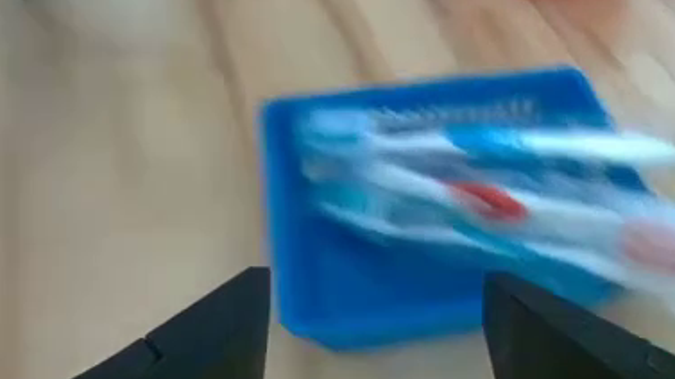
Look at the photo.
Input: How far ahead of the fingertips is the blue basket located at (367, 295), measured along the gripper's pointing direction?
Output: 14 centimeters
Input: Are the gripper and the blue basket aligned to within 4 centimeters? True or false?
Output: False
